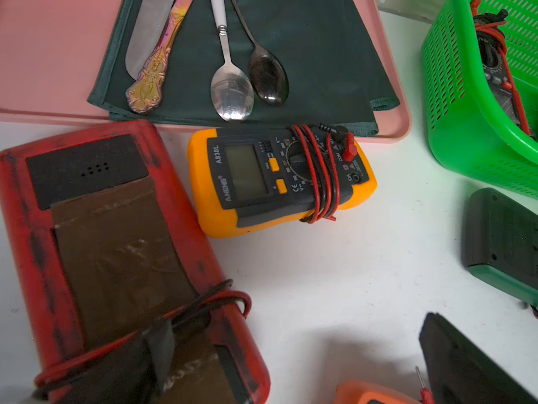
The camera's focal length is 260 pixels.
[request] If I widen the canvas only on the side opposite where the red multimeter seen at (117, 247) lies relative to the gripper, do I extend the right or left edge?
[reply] right
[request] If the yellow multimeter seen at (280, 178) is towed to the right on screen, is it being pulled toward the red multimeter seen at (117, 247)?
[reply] no
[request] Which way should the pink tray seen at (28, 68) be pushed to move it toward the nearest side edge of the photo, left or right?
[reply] left
